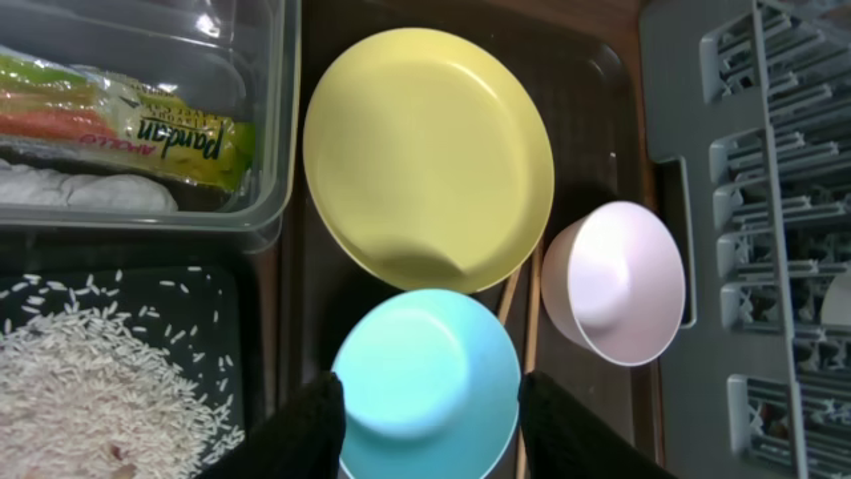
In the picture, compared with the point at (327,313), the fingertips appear lower.
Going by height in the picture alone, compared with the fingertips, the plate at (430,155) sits higher.
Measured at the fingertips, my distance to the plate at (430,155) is 235 mm.
